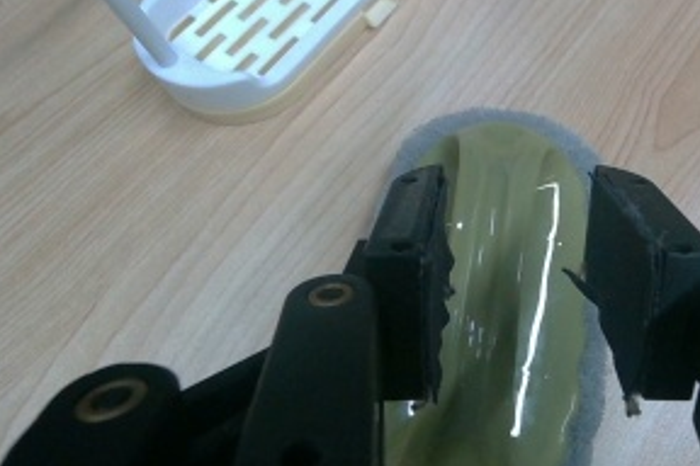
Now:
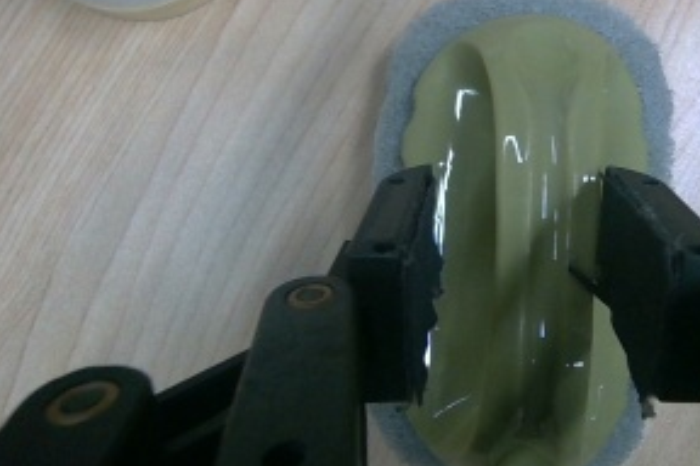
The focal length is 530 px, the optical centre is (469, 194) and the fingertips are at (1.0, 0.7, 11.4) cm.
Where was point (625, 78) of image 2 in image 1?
[573, 175]
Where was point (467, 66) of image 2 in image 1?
[450, 154]
